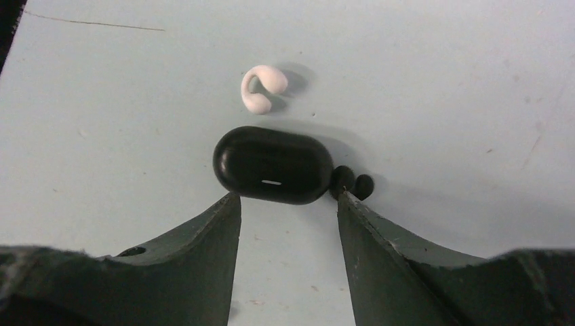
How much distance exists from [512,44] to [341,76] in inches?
4.26

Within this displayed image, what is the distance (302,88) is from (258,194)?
68 millimetres

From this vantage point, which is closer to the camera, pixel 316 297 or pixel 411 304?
pixel 411 304

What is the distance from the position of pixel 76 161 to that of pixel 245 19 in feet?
0.43

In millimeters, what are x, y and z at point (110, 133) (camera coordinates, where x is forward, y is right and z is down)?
(170, -106, -18)

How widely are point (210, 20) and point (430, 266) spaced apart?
0.550 ft

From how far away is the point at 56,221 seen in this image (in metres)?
0.17

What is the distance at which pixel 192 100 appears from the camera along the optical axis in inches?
6.72

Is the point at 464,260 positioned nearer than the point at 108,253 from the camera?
Yes

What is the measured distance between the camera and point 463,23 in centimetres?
17.4

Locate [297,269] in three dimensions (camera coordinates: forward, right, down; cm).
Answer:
(18.6, 0.5, 6.7)

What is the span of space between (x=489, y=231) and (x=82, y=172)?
258mm

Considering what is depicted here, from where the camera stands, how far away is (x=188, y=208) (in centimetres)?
17.8

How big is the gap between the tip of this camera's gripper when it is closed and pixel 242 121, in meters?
0.06

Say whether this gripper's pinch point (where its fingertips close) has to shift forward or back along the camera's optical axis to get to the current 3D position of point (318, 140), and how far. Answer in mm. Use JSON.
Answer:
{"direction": "forward", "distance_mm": 28}

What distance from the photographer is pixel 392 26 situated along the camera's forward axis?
172 millimetres

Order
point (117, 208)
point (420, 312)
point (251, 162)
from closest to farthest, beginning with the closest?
point (420, 312)
point (251, 162)
point (117, 208)

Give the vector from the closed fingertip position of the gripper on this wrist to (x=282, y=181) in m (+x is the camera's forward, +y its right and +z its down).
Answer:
(0.007, -0.003, -0.008)

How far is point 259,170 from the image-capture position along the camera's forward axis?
0.15 meters

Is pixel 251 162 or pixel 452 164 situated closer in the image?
pixel 251 162

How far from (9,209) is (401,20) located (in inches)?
10.19

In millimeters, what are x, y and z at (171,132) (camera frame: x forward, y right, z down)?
(172, -70, -19)

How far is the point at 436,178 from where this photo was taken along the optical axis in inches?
7.24

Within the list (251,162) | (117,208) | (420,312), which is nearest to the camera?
(420,312)

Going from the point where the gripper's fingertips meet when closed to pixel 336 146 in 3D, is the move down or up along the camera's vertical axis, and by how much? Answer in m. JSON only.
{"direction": "up", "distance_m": 0.028}

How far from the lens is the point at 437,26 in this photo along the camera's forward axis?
174 millimetres

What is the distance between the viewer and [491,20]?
175 millimetres
